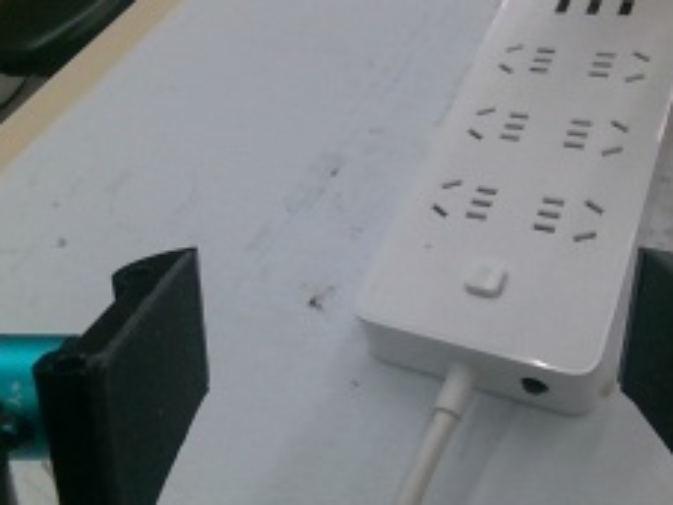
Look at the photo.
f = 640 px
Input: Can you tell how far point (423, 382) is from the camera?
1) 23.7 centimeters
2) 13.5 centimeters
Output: 1
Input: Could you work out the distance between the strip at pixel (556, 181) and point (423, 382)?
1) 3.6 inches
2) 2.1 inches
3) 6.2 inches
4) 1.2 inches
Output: 1
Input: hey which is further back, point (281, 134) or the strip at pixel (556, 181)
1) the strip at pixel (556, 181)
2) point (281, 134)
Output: 2
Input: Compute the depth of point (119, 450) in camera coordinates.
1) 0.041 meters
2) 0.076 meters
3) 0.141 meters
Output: 2
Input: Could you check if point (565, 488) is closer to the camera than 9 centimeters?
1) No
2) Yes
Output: 1
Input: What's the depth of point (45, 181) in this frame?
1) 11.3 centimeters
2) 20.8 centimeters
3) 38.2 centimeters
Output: 3
